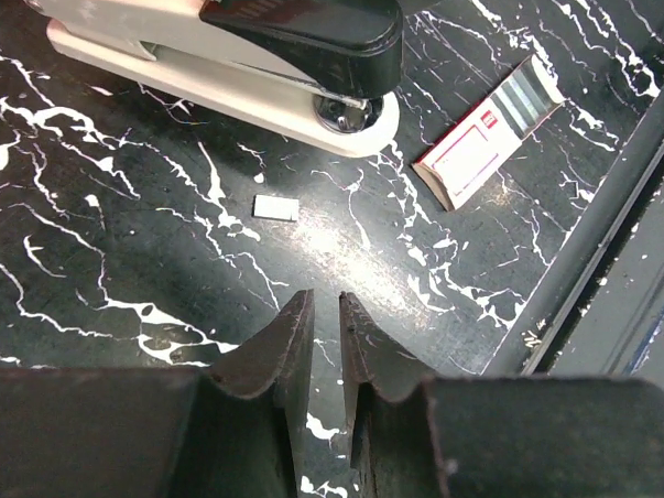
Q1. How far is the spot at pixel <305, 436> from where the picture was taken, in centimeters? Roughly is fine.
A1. 26 centimeters

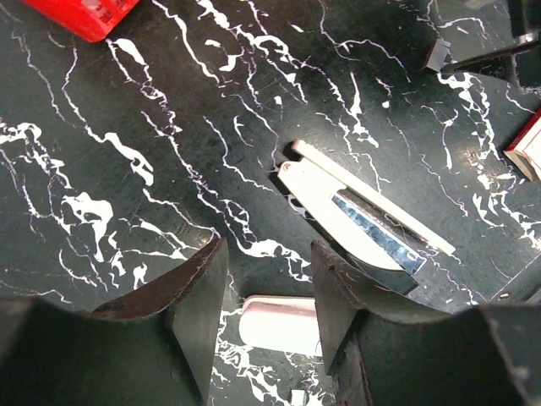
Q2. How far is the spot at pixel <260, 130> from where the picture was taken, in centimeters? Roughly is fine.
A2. 27 centimeters

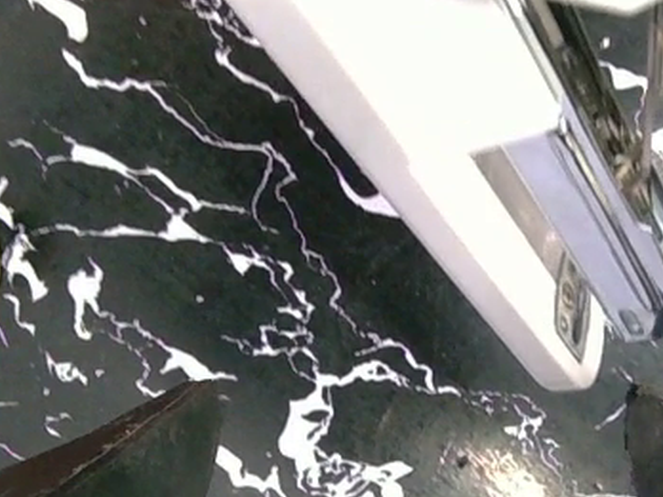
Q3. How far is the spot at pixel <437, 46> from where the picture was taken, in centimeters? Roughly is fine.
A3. 9 centimeters

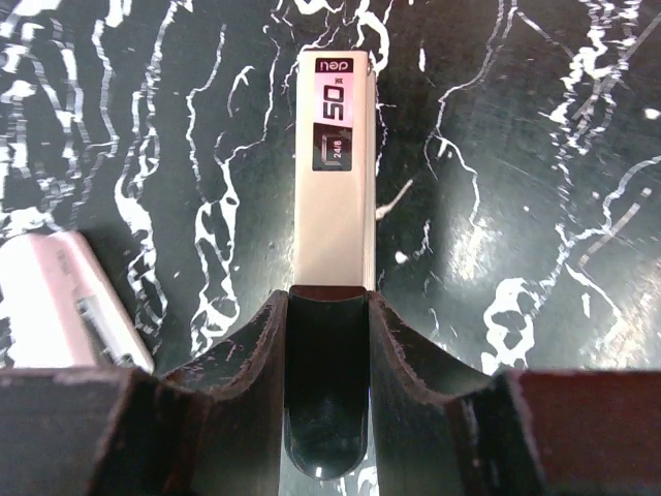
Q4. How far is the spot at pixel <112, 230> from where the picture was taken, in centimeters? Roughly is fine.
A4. 24 centimeters

